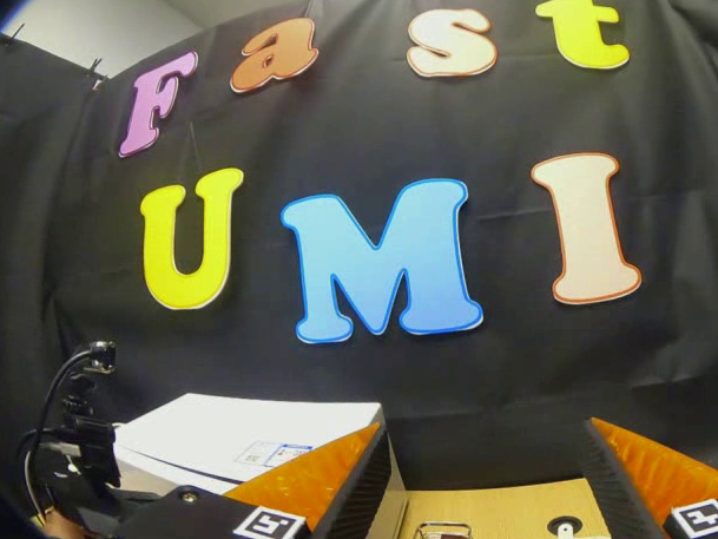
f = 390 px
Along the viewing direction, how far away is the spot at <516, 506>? About 18.5 in.
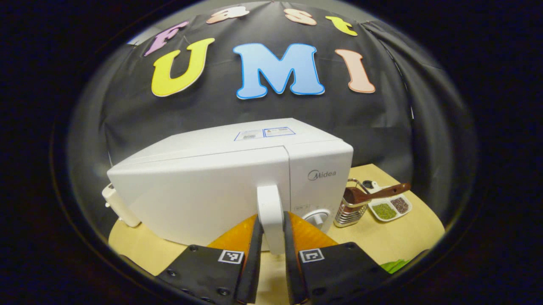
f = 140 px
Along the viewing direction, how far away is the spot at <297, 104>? About 19.4 in.
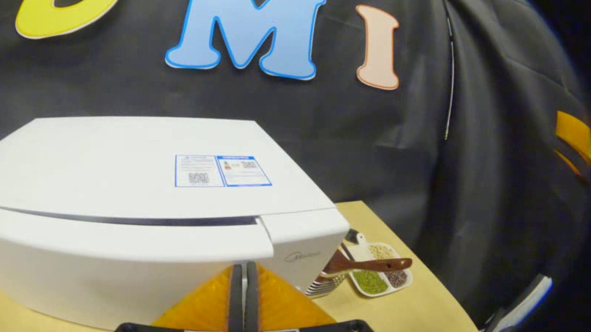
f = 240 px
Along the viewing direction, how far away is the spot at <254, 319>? About 3.1 in.
